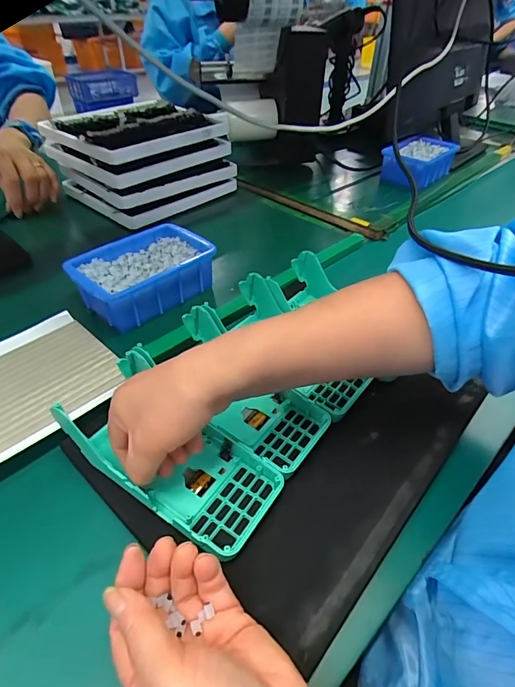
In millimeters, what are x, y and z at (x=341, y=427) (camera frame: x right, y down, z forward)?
(74, 74, 354)

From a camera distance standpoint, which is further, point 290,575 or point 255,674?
point 290,575

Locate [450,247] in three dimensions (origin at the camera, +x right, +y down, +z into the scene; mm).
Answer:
(131, -65, 271)

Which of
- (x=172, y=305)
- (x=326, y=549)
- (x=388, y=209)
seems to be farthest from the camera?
(x=388, y=209)

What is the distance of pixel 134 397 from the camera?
0.879ft

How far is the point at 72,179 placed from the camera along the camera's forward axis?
677 mm

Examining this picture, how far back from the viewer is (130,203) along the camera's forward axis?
1.927 feet

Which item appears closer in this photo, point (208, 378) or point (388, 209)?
point (208, 378)

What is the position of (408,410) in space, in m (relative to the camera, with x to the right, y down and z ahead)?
(0.136, 0.061, 0.362)

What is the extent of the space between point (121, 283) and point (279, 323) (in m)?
0.241

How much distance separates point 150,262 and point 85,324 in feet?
0.335

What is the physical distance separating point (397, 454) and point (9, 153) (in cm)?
68.5

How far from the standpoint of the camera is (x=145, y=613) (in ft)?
0.693

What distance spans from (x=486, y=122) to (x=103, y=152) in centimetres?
91.5

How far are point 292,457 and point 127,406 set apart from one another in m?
0.143

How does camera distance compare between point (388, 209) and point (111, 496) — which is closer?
point (111, 496)

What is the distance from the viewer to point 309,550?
282 mm

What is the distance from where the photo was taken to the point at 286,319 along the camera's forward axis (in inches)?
10.57

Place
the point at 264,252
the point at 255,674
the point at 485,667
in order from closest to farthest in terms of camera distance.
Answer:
the point at 485,667 < the point at 255,674 < the point at 264,252

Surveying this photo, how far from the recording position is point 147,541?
29.2 cm

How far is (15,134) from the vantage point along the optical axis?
2.255ft

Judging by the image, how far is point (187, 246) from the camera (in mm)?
490

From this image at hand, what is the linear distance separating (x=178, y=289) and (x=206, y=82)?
56.0cm
